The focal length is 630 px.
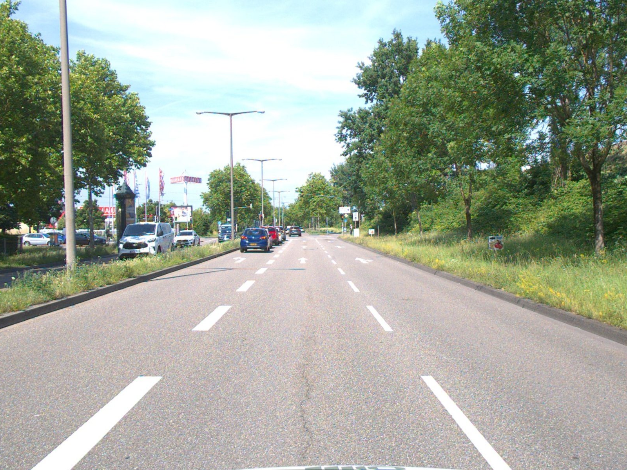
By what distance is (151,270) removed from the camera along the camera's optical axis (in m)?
19.7

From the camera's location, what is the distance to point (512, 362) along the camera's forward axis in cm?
742

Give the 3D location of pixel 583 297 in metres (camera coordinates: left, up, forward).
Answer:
(-4.65, -1.03, 10.84)

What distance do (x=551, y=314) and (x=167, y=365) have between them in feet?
23.9

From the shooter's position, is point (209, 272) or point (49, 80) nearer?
point (209, 272)

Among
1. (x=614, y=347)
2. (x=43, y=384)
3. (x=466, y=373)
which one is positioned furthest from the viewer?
(x=614, y=347)

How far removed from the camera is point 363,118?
70195 mm

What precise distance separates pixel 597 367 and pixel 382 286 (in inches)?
385

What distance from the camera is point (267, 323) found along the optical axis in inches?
409

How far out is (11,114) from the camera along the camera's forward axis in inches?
1190

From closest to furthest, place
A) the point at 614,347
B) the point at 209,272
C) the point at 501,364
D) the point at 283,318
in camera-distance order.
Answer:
the point at 501,364
the point at 614,347
the point at 283,318
the point at 209,272

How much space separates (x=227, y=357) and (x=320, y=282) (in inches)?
420

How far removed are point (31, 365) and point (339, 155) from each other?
210 feet

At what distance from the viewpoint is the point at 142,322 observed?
10469mm

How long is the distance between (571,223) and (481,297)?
13.5 meters

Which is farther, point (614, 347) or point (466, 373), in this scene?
point (614, 347)

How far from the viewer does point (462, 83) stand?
18.1 meters

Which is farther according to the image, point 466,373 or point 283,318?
point 283,318

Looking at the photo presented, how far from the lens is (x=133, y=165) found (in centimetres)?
4290

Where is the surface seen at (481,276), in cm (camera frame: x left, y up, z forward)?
(-462, -109, 1734)

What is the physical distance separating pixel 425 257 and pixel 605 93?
376 inches

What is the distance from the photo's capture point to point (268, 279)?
19.5 metres

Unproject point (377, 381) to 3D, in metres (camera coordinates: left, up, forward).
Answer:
(-0.65, -1.40, 6.36)
